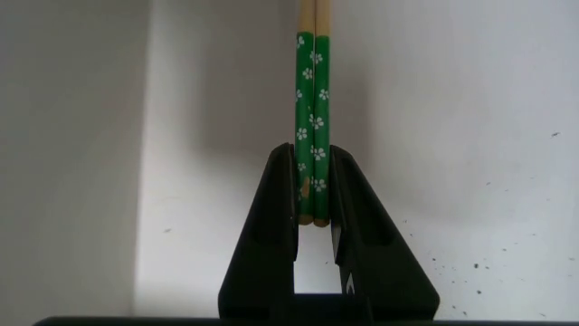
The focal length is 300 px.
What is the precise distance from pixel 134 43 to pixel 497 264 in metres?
0.237

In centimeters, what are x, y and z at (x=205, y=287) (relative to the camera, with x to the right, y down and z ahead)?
(-4.9, 7.6, 17.8)

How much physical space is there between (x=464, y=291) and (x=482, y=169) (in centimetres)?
7.3

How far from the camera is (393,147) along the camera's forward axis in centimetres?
16.7

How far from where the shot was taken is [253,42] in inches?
6.33

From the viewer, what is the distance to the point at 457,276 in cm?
17.3

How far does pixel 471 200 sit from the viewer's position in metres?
0.169

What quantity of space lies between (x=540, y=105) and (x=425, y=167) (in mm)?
72

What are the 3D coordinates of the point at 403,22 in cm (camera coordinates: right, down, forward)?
(6.4, -7.6, 16.2)

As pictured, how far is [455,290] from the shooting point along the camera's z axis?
0.173 metres

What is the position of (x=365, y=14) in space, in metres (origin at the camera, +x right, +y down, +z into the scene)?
(0.042, -0.080, 0.161)

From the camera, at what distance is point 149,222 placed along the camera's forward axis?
17.3cm

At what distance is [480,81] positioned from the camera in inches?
6.46

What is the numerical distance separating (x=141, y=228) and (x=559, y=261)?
0.802 ft

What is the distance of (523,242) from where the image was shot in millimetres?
170

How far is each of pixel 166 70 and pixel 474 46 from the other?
17.0 cm

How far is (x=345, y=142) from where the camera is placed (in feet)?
0.542

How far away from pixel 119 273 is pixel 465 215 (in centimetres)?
19.9
